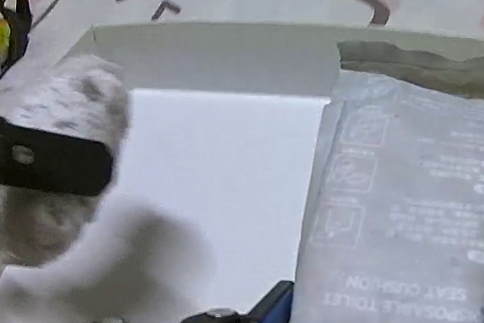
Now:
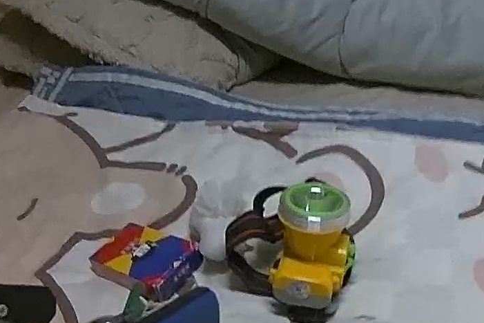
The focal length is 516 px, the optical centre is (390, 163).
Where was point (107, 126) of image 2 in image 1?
out of view
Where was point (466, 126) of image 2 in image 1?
out of view
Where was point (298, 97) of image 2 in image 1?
out of view
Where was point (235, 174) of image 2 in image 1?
out of view
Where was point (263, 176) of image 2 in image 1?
out of view
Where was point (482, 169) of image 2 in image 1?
out of view
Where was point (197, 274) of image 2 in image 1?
out of view
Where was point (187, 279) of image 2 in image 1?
out of view
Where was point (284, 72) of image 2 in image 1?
out of view
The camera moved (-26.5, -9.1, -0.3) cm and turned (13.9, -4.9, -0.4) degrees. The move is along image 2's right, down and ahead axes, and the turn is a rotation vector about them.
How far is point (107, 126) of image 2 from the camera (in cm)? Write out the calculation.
In image 1: out of view, so can't triangulate
Estimated depth ≈ 55.4 cm
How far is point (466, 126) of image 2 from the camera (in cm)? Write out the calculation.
In image 1: out of view, so can't triangulate
Estimated depth ≈ 55.8 cm
